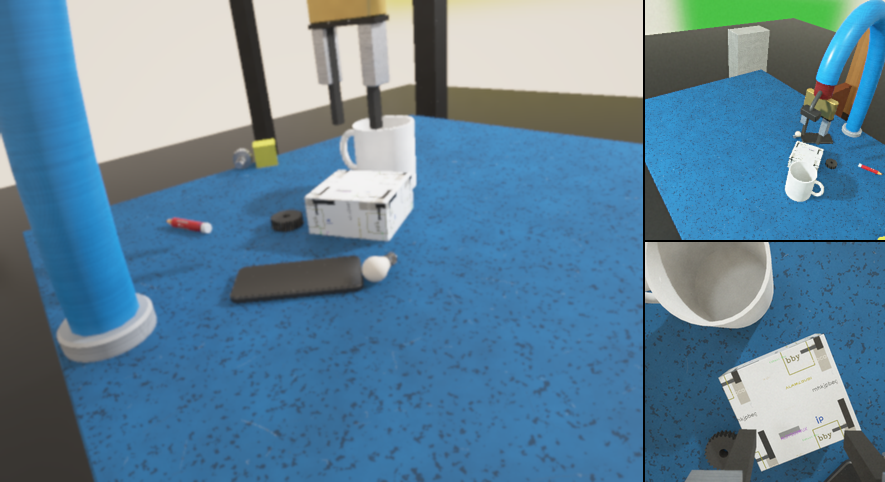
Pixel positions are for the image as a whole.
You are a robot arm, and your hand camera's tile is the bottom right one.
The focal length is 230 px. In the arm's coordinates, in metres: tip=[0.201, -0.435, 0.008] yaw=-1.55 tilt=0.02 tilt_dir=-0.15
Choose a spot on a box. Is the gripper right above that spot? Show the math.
Box: at (791, 400)
Spot straight below the gripper: (792, 402)
Gap right in the image ≈ -0.002 m
Gap up in the image ≈ 0.002 m
Image right, in the arm's axes = (cos(yaw), sin(yaw)) = (cos(-1.55), sin(-1.55)) = (0.021, -1.000)
Image up, in the arm's axes = (-sin(yaw), cos(yaw)) = (1.000, 0.021)
Move = gap right * image right + gap up * image up = -0.002 * (0.021, -1.000) + 0.002 * (1.000, 0.021) = (0.002, 0.002) m
New position = tip + move = (0.201, -0.435) + (0.002, 0.002) = (0.203, -0.433) m
Distance to move = sqrt(0.002^2 + 0.002^2) = 0.003 m
Lined up (within 0.02 m)? 0.003 < 0.02, so yes
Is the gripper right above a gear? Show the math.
Gear: at (716, 448)
Spot straight below the gripper: (792, 402)
Gap right in the image ≈ -0.086 m
Gap up in the image ≈ -0.069 m
Image right, in the arm's axes = (cos(yaw), sin(yaw)) = (cos(-1.55), sin(-1.55)) = (0.021, -1.000)
Image up, in the arm's axes = (-sin(yaw), cos(yaw)) = (1.000, 0.021)
Move = gap right * image right + gap up * image up = -0.086 * (0.021, -1.000) + (-0.069) * (1.000, 0.021) = (-0.071, 0.085) m
New position = tip + move = (0.201, -0.435) + (-0.071, 0.085) = (0.130, -0.350) m
Distance to move = sqrt((-0.071)^2 + 0.085^2) = 0.111 m
Lined up (within 0.02 m)? 0.111 >= 0.02, so no
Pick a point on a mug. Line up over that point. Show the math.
Mug: at (707, 281)
Spot straight below the gripper: (792, 402)
Gap right in the image ≈ -0.095 m
Gap up in the image ≈ 0.124 m
Image right, in the arm's axes = (cos(yaw), sin(yaw)) = (cos(-1.55), sin(-1.55)) = (0.021, -1.000)
Image up, in the arm's axes = (-sin(yaw), cos(yaw)) = (1.000, 0.021)
Move = gap right * image right + gap up * image up = -0.095 * (0.021, -1.000) + 0.124 * (1.000, 0.021) = (0.122, 0.098) m
New position = tip + move = (0.201, -0.435) + (0.122, 0.098) = (0.323, -0.337) m
Distance to move = sqrt(0.122^2 + 0.098^2) = 0.156 m
Lined up to begin with (within 0.02 m)? 0.156 >= 0.02, so no
